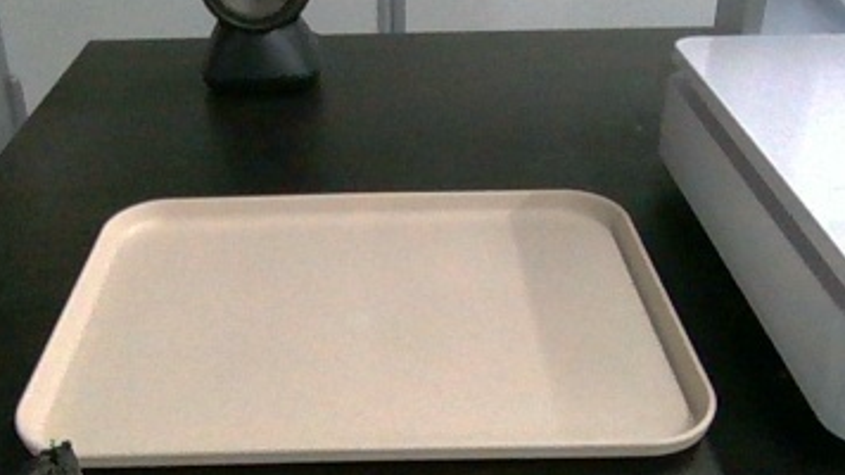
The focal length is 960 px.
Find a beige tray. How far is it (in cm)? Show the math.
Position in the image: (369, 326)
Opposite edges: (53, 334), (677, 321)
Apparent size = sqrt((677 - 53)^2 + (334 - 321)^2) = 624 px
Physical size: about 30.4 cm
Distance = focal length * physical size / apparent size = 960 * 30.4 / 624 = 46.8 cm
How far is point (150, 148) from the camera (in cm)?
67.9
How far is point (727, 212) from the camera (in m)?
0.48
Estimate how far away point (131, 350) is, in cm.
47.2
